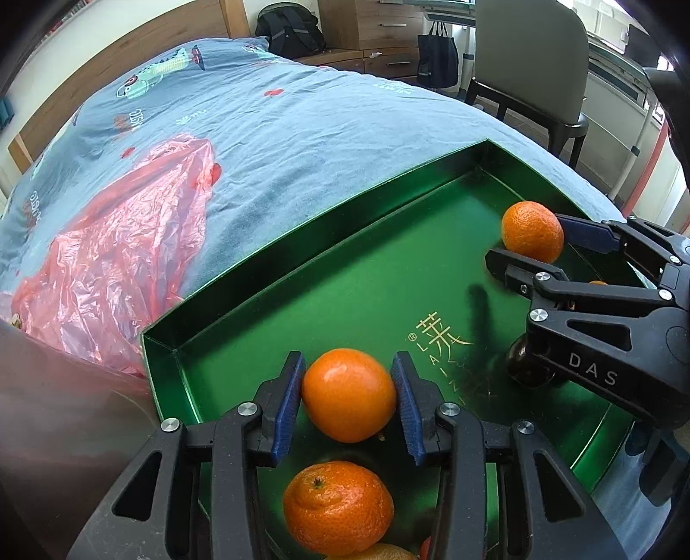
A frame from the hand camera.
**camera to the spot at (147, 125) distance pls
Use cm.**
49

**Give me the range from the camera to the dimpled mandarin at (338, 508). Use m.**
0.07

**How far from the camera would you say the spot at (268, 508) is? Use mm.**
101

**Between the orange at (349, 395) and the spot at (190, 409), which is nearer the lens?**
orange at (349, 395)

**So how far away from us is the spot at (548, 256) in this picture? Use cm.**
13

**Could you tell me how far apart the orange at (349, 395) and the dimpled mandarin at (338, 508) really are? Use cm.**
5

